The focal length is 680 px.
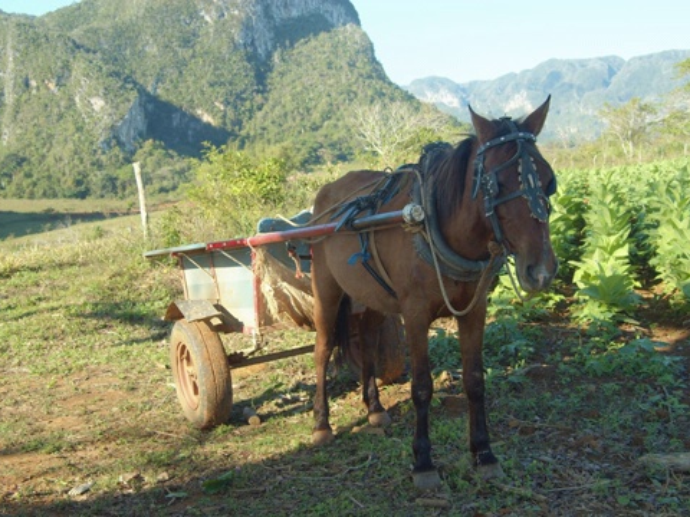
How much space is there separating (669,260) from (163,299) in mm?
7847

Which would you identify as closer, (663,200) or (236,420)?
(236,420)

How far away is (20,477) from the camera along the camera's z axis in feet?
15.1

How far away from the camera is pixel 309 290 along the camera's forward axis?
17.9 ft

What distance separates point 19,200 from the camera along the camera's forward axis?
71207 millimetres

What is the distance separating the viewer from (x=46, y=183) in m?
76.4

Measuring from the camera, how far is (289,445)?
4845 mm

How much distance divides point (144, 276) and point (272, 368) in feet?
21.4

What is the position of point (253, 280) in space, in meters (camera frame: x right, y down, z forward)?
(-0.72, 0.17, 5.32)

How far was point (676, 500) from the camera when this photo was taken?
3.49 metres

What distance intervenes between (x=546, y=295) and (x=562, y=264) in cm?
139

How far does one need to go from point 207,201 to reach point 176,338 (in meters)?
10.7

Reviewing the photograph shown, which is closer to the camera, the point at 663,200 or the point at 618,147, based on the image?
the point at 663,200

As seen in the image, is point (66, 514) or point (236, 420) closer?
point (66, 514)

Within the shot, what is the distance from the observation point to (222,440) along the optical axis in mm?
5141

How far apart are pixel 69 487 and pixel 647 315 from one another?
5783 millimetres

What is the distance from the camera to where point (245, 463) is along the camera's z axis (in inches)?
181

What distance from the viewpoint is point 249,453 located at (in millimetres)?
4788

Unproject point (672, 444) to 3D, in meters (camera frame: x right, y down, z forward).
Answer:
(2.01, 1.14, 4.15)

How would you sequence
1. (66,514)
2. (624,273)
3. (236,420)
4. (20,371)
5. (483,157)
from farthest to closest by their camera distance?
1. (20,371)
2. (624,273)
3. (236,420)
4. (66,514)
5. (483,157)

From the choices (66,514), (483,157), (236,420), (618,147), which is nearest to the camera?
(483,157)

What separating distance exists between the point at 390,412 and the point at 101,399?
303 centimetres

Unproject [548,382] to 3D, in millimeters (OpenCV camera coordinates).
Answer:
(1625, 994, 5407)
